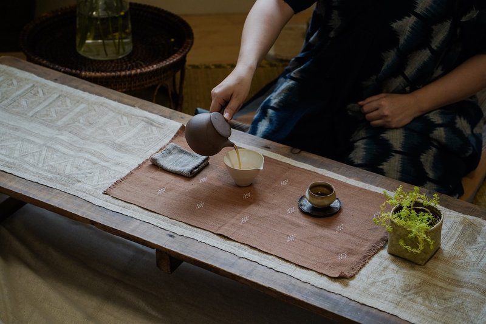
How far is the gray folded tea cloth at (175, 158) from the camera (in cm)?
285.0
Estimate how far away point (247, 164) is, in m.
2.841
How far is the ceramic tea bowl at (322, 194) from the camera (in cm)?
270.1
